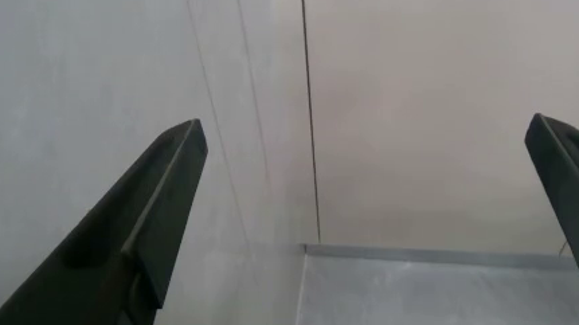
Query: The floor located at x=446, y=321 is how far from the camera? In centimetres, please.
Result: 75 cm
Query: In this image, is the spot at pixel x=454, y=46 over 120 cm away from the camera? Write 1 for yes and 0 for no.
Result: 0
Query: Need the farther of the spot at pixel x=329, y=69 and the spot at pixel x=297, y=301 from the camera.
Result: the spot at pixel x=297, y=301
Query: I want to know how far the spot at pixel x=457, y=83 is from the camera. In centimetres, please.
Result: 65 cm
Query: Which object, the spot at pixel x=371, y=317 or the spot at pixel x=438, y=4, has more distance to the camera?
Result: the spot at pixel x=371, y=317
